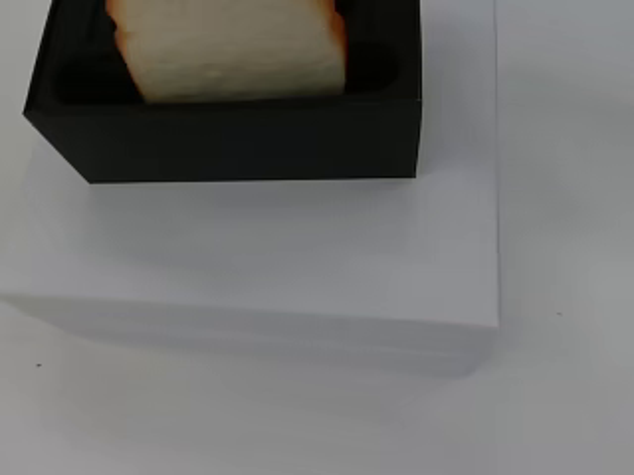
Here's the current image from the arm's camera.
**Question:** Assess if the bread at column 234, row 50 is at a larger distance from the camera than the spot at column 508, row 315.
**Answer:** no

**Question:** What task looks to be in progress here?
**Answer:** Probably putting bread into a black holder or taking it out.

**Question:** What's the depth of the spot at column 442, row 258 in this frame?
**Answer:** 32.2 cm

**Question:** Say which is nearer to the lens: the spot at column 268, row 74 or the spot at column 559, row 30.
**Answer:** the spot at column 268, row 74

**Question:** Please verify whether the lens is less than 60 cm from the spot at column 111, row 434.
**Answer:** yes

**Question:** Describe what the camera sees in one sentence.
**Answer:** A piece of white bread with a browned crust sits in a black rectangular holder on a white box-like block, on a pale surface.

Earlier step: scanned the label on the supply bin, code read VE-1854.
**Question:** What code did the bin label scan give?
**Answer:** VE-1854

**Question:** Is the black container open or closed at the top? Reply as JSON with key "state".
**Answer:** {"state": "open"}

